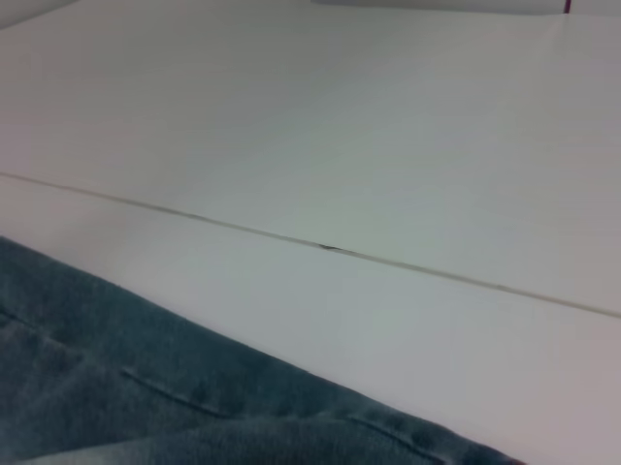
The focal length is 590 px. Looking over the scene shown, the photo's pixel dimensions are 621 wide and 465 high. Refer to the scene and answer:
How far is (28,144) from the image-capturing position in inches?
23.02

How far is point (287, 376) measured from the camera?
312 mm

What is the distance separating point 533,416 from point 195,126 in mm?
433

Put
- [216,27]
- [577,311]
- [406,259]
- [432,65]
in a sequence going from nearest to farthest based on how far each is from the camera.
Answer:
[577,311] < [406,259] < [432,65] < [216,27]

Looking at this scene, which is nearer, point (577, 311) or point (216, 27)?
point (577, 311)

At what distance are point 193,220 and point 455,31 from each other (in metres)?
0.51

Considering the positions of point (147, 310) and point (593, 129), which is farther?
point (593, 129)

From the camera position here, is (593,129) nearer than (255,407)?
No

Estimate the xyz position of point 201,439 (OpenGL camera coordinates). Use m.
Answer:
(-0.055, -0.098, -0.281)

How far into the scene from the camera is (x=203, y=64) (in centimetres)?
75.1

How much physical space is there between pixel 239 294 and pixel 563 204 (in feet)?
0.80

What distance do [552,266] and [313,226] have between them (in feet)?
0.54

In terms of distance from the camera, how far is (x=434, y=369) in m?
0.31

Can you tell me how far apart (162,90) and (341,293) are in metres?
0.42

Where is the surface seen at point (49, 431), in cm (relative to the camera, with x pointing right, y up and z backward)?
(-13.3, -9.8, -29.5)

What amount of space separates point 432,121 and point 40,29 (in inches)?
27.31

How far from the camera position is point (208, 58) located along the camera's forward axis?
77.2 centimetres

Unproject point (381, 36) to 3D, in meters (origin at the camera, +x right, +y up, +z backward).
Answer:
(0.088, 0.268, -0.799)

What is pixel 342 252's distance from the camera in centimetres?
40.3

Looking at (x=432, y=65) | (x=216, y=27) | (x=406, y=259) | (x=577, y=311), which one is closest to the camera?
(x=577, y=311)

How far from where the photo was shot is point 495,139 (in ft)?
1.73

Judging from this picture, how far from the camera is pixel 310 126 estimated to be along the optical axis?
1.900 feet

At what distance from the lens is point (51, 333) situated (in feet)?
1.15
